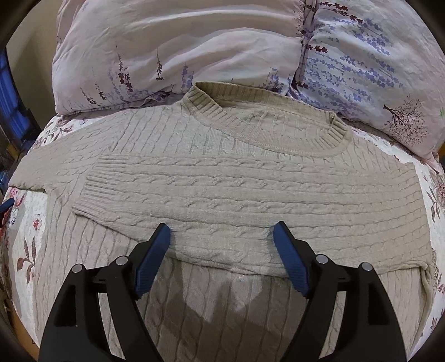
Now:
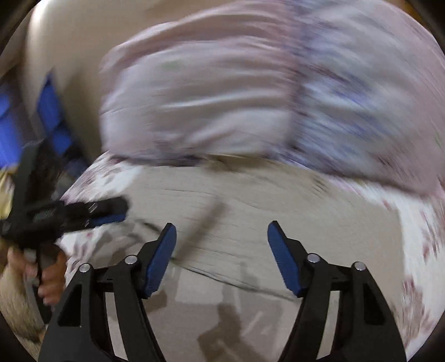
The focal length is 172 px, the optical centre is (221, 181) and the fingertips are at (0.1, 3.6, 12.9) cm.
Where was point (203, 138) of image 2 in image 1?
[188, 62]
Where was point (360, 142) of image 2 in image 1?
[373, 89]
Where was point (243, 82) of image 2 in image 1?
out of view
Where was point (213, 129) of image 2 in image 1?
[203, 48]
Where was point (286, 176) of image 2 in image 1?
[298, 115]
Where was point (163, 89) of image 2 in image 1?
[133, 4]
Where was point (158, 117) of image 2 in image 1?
[123, 40]
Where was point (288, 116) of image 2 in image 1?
[300, 45]
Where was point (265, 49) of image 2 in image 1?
out of view
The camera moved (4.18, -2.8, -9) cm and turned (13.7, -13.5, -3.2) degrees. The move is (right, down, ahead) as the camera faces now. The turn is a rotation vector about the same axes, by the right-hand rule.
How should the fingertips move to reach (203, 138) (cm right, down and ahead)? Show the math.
Match in image 1: (188, 62)
Lens distortion: too large to triangulate
Depth by eye: about 30.0 cm
Right of the camera: about -3.3 cm
Down from the camera: about -7.5 cm
From the fingertips = (right, down, depth) - fingertips = (-3.3, -7.5, 30.0) - (0.1, 3.6, 12.9) = (-3.4, -11.1, 17.1) cm
Between the fingers? no
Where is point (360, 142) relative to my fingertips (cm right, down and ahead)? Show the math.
Match in image 1: (373, 89)
Lens distortion: too large to triangulate
Depth by eye: about 21.3 cm
Right of the camera: about 23.1 cm
Down from the camera: about -6.4 cm
From the fingertips = (right, down, depth) - fingertips = (23.1, -6.4, 21.3) - (0.1, 3.6, 12.9) = (23.0, -10.0, 8.4) cm
Between the fingers? no
